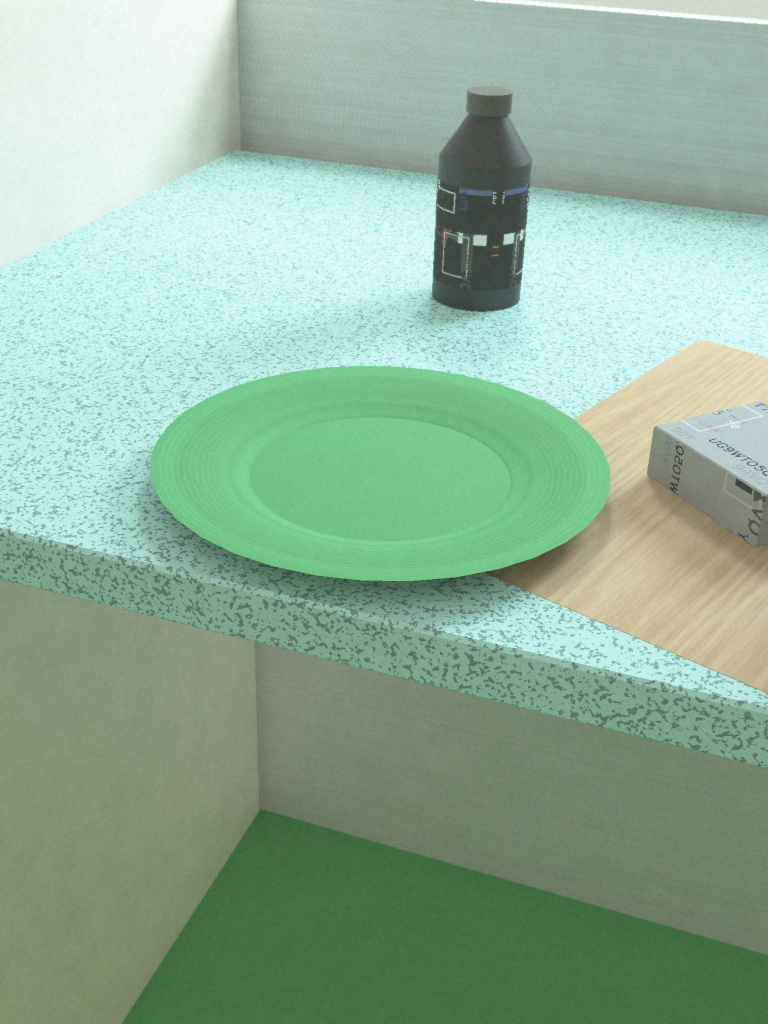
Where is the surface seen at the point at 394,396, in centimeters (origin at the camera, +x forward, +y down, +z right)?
(70.7, -6.6, 0.6)

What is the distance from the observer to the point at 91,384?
2.406 ft

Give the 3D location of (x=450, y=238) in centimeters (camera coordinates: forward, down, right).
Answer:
(83.9, -18.5, 4.5)

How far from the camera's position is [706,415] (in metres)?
0.65

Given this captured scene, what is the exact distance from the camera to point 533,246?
0.99m

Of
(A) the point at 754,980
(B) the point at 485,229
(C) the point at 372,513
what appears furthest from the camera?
(A) the point at 754,980

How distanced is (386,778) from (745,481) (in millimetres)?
1057

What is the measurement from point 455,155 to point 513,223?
59 mm

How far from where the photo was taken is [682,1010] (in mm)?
1416

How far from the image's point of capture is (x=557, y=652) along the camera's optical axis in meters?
0.52

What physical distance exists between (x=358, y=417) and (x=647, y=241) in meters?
0.42

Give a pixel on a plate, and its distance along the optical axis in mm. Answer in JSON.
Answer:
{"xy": [380, 473], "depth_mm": 638}

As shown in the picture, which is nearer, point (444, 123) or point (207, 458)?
point (207, 458)

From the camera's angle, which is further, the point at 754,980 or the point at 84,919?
the point at 754,980

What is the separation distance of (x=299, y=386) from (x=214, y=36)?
57.4 cm

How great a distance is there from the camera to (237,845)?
1.62 m

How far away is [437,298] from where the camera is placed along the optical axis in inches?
34.24

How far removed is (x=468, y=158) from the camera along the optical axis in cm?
81.0
